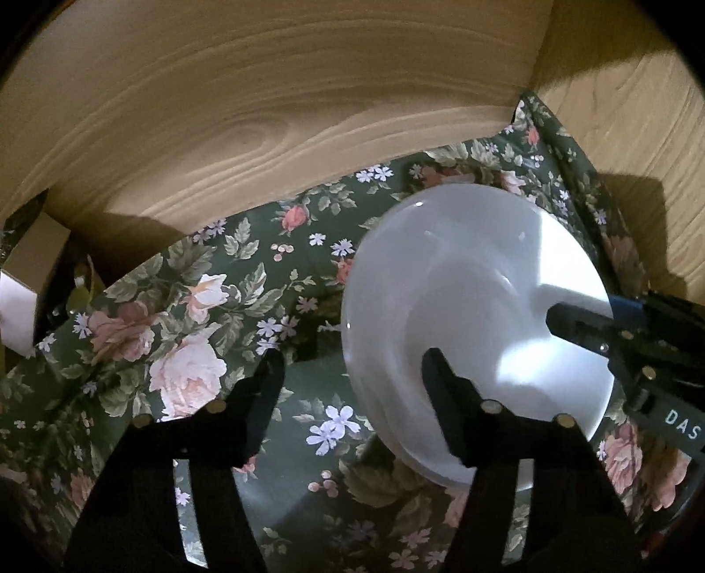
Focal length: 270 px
From the lens, the dark green cloth near 198,308 is about 16 centimetres away.
The spot at pixel 201,282 has a depth from the camera of 17 centimetres.
From the lens, the spot at pixel 268,475 is about 11 centimetres away.
The image puts the spot at pixel 255,342 at a depth of 14 centimetres.
